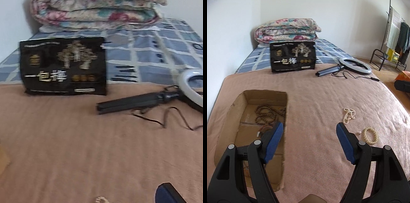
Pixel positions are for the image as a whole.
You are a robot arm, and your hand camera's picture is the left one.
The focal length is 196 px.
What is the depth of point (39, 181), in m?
0.342
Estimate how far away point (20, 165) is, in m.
0.374
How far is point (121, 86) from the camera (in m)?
0.526
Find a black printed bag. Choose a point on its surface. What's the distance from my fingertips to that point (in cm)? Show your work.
Where the fingertips would meet: pixel (74, 178), depth ≈ 12.9 cm
Black printed bag: pixel (64, 67), depth ≈ 49.2 cm
Forward = object depth − fingertip depth = 49.2 − 12.9 = 36.3 cm
Right of the fingertips ≈ -2.2 cm
Down from the fingertips ≈ -18.4 cm
Total distance = √(forward² + right² + down²) = √(36.3² + (-2.2)² + (-18.4)²) = 40.8 cm
